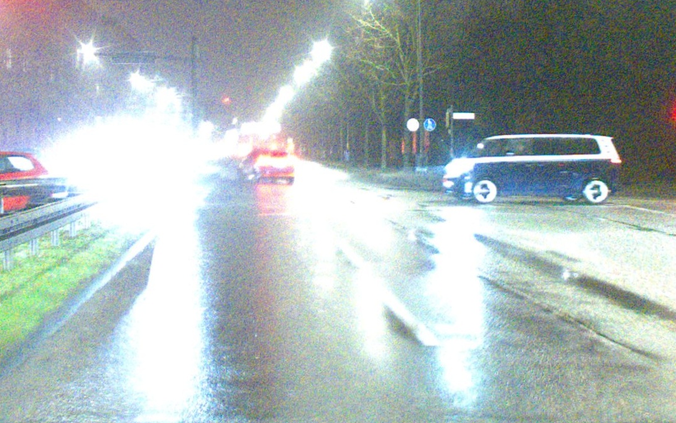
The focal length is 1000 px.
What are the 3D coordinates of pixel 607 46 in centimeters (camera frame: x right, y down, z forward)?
(1474, -863, 5540)

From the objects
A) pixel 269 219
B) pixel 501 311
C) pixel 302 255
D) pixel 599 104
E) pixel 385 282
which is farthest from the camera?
pixel 599 104

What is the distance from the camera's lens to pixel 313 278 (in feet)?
41.0

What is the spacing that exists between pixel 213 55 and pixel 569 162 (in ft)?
59.6

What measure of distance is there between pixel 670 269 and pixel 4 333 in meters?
9.42

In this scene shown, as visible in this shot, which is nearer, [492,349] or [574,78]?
[492,349]

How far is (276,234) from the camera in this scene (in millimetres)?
17699

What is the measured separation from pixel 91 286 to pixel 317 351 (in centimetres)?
345

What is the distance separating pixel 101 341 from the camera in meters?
8.24

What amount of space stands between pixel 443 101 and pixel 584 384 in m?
46.6

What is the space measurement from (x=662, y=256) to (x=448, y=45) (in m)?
39.2

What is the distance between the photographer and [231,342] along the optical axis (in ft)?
27.4

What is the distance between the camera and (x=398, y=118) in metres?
53.2

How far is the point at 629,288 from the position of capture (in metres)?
12.0

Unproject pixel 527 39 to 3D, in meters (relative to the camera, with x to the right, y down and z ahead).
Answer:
(12.81, -11.10, 68.24)

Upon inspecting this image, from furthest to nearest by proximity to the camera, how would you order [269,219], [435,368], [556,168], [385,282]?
[556,168] > [269,219] > [385,282] > [435,368]

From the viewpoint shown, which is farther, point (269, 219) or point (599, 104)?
point (599, 104)

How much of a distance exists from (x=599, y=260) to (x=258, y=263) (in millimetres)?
4999

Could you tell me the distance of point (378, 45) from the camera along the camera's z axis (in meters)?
55.5

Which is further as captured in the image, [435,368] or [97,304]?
[97,304]

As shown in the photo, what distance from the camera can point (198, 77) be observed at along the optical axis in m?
45.0

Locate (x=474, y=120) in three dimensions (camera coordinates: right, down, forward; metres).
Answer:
(6.26, -3.99, 46.56)

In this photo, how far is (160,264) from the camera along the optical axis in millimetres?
13492
